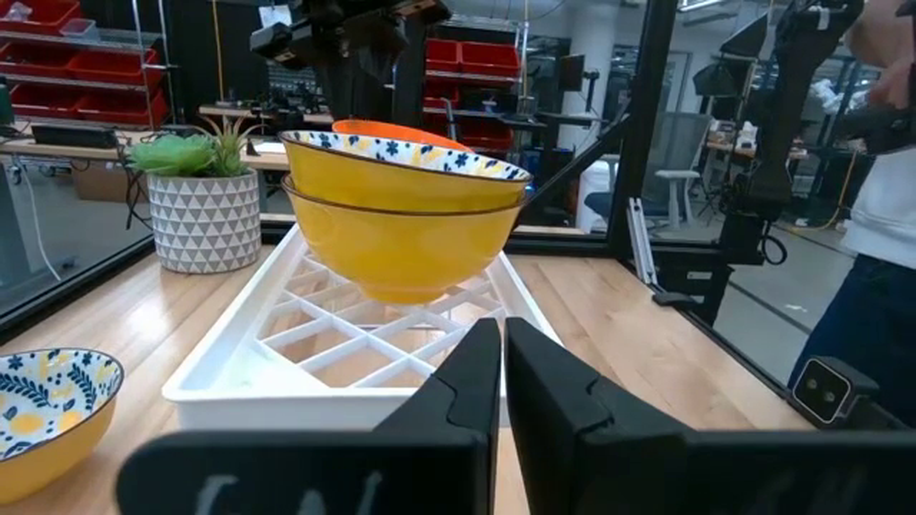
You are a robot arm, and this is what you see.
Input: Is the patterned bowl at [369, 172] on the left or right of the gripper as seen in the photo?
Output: left
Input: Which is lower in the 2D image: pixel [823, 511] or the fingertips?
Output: pixel [823, 511]
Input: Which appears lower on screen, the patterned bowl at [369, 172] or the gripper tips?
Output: the gripper tips
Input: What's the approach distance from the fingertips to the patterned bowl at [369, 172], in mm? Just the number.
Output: 83
